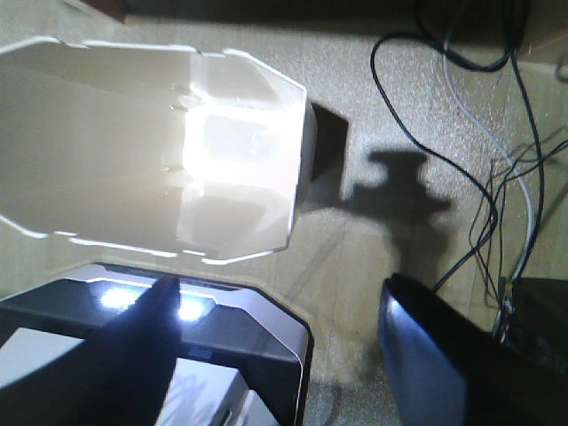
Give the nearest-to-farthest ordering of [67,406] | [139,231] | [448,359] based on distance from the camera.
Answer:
[67,406], [448,359], [139,231]

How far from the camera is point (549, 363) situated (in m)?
0.668

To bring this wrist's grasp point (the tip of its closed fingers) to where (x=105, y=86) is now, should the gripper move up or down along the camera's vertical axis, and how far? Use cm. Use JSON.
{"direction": "up", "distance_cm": 15.4}

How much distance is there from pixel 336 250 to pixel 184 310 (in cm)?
31.5

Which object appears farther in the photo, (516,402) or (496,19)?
(496,19)

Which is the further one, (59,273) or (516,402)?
(59,273)

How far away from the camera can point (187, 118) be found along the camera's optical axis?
0.739m

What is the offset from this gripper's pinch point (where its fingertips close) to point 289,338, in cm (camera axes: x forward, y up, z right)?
(67.5, -22.3, 0.7)

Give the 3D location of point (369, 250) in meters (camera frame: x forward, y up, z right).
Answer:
(0.874, -0.104, 0.167)

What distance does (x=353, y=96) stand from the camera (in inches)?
33.39

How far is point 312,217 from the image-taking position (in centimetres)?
88.2

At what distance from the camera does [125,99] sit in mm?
542

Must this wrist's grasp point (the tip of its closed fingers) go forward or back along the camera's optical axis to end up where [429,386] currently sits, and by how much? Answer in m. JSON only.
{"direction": "back", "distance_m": 0.028}

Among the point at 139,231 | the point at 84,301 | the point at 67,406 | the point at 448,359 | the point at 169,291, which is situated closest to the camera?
the point at 67,406

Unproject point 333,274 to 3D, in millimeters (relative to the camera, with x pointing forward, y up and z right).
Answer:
(889, -154, 96)

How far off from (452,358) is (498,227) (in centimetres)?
83.4

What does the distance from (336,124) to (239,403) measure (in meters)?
0.522

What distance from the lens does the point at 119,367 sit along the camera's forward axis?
76mm

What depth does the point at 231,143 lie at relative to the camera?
2.658 ft

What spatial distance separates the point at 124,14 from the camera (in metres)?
0.847

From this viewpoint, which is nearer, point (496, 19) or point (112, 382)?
point (112, 382)

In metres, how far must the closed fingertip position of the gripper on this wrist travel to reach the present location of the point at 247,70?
0.332

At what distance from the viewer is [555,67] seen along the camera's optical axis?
76.1 cm

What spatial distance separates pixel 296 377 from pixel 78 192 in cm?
46.6

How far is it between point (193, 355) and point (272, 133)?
0.404 m

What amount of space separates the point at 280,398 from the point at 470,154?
0.556 metres

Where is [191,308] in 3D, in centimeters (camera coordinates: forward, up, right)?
(82.4, -20.6, -17.6)
